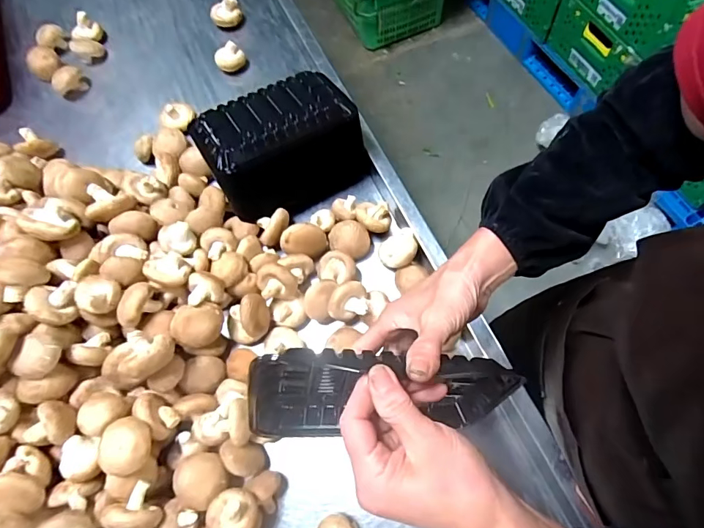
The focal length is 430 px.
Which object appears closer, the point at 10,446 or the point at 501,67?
the point at 10,446

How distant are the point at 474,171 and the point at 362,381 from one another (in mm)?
1313

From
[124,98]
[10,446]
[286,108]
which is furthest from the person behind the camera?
[124,98]

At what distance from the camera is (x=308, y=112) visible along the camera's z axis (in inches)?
21.25

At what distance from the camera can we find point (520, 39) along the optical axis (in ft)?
5.045

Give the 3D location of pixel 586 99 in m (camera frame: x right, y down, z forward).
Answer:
(0.830, -0.582, 1.416)

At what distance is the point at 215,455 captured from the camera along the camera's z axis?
0.478 meters

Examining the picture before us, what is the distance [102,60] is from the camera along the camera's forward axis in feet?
2.564

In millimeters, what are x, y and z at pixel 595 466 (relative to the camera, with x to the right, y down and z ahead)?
(210, 174, 356)

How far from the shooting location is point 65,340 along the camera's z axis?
498 millimetres

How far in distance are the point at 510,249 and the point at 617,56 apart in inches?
50.41

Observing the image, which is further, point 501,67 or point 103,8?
point 501,67

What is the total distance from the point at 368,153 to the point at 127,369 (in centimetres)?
38.4

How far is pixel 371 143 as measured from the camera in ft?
1.999

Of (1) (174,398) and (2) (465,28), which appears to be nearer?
(1) (174,398)

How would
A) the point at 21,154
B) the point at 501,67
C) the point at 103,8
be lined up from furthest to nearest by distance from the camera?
1. the point at 501,67
2. the point at 103,8
3. the point at 21,154

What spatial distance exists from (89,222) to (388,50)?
149.3cm

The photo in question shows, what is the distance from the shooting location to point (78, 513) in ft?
1.442

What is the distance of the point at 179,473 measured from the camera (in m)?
0.467

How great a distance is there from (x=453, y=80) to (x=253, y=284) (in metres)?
1.383

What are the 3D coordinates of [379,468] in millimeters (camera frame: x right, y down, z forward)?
(17, 118, 255)

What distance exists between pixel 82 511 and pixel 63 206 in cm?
31.8

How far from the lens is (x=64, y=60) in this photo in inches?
30.51
